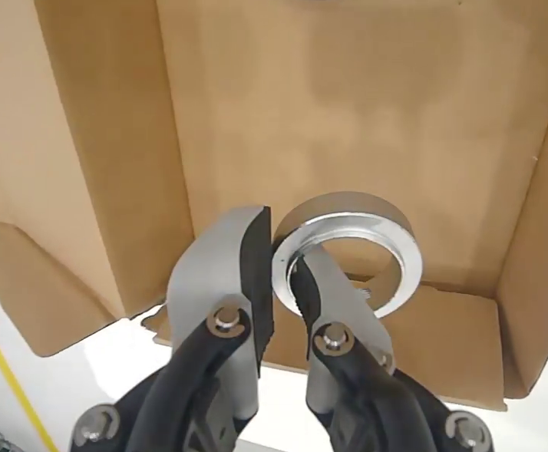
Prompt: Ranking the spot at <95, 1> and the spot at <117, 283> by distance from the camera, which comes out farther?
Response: The spot at <117, 283>

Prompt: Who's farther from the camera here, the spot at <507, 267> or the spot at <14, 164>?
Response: The spot at <14, 164>

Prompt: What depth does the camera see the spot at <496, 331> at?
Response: Roughly 18.9 cm

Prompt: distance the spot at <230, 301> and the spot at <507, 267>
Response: Roughly 18.4 cm

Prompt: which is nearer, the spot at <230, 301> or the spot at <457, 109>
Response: The spot at <230, 301>

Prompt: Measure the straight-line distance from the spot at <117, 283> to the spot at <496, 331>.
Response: Roughly 21.6 cm

